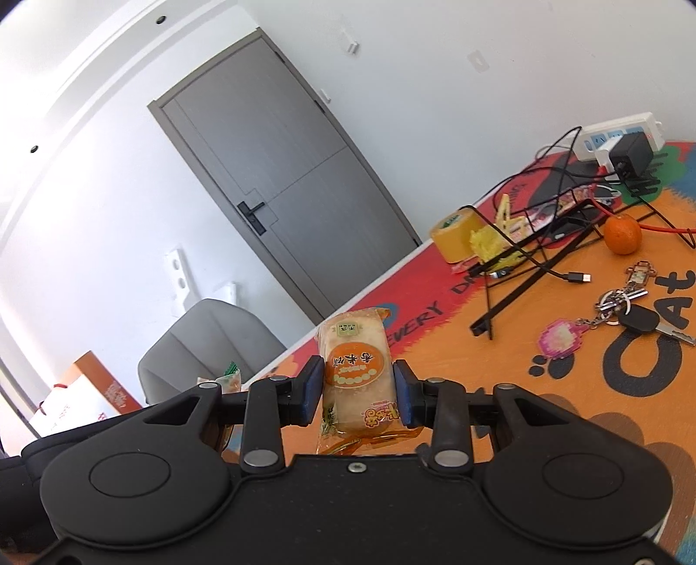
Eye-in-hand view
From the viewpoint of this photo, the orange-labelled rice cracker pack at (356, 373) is 12 centimeters away.
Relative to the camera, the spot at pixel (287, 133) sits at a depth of 178 centimeters.
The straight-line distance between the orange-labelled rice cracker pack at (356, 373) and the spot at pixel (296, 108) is 201 centimeters.
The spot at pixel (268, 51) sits 161 centimeters from the camera.
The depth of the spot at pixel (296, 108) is 175 centimeters.
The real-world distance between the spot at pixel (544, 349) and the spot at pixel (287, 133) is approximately 191 centimeters.
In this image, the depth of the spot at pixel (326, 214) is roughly 194 centimeters.
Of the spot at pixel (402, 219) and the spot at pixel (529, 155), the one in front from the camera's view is the spot at pixel (529, 155).
